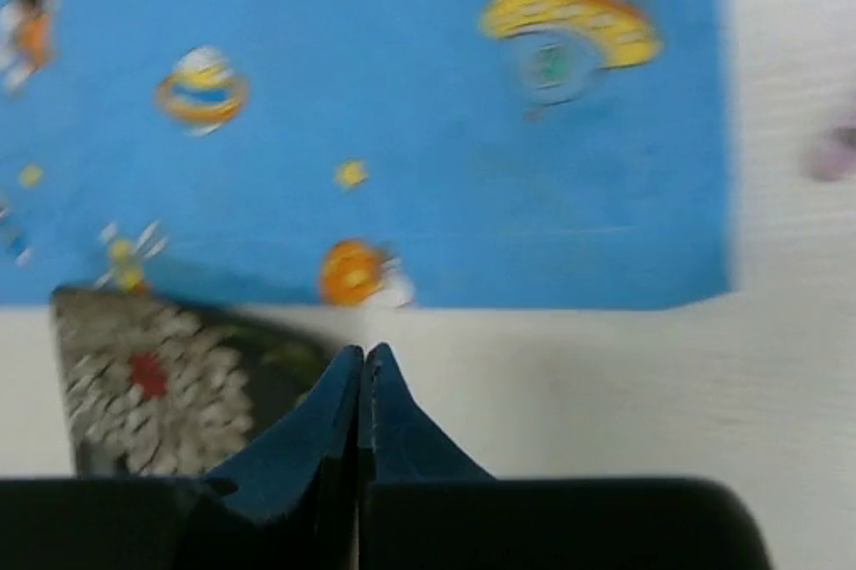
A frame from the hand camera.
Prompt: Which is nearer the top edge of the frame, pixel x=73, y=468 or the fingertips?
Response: The fingertips are closer to the top edge than pixel x=73, y=468.

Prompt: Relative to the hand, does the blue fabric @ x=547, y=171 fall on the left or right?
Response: The answer is right.

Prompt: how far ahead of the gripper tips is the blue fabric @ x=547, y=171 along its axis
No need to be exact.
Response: That'd be 0.09 metres.

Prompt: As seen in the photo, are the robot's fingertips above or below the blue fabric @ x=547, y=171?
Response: In the photo, the robot's fingertips are below the blue fabric @ x=547, y=171.

